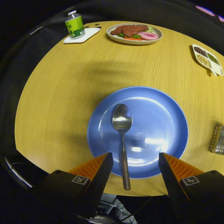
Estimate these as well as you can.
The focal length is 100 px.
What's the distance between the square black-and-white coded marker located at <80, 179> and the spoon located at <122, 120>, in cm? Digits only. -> 15.2
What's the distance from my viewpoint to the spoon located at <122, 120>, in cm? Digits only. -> 20.4
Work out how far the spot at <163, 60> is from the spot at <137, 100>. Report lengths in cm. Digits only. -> 17.9
